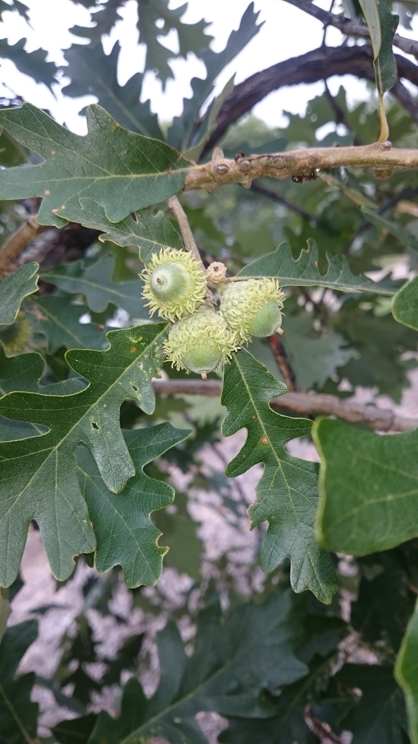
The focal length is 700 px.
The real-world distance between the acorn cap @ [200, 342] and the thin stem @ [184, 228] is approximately 47mm.
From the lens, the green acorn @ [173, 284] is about 225mm away.
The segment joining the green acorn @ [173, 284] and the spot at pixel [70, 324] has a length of 109mm.
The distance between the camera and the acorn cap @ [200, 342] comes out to 229mm.
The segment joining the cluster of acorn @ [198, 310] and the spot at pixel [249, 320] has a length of 18mm.
